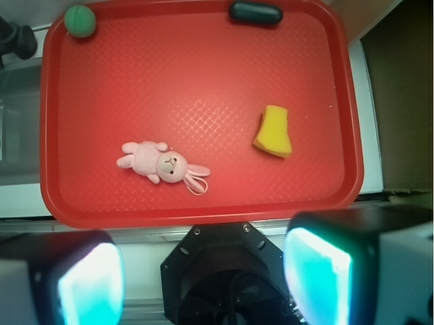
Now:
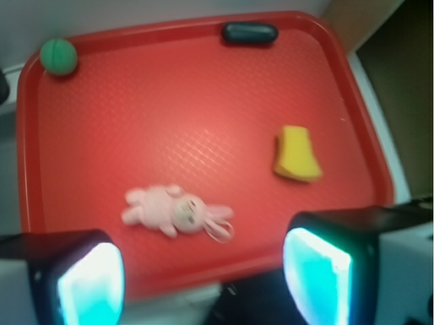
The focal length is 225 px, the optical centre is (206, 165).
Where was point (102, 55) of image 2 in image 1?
[118, 21]
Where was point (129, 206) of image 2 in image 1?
[125, 154]
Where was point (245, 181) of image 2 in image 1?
[225, 148]
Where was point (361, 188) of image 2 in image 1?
[333, 172]
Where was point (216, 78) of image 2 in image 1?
[216, 52]
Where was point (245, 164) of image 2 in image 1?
[229, 134]
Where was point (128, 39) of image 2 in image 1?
[142, 9]
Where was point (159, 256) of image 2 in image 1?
[144, 198]
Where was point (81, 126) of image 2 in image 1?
[95, 84]
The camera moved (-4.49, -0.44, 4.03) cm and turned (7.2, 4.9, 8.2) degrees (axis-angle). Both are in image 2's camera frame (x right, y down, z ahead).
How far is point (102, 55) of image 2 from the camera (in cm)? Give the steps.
In image 1: (118, 21)
Lens distortion: too large to triangulate
Depth by eye ~ 27.8 cm
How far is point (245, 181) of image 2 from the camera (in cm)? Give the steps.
In image 1: (225, 148)
Lens distortion: small
Without the rotation = (225, 148) rotated by (-7.2, -4.9, -8.2) degrees = (205, 175)
Parallax in x = 205 - 245 = -40 px
Pixels from centre = 205 - 206 = -1 px
Depth = (focal length * move right - pixels from centre * move ahead) / parallax = (225 * (-4.49) - (-1) * 4.03) / (-40) = (-1010.25 - (-4.03)) / (-40) = -1006.22 / (-40) = 25.2 cm
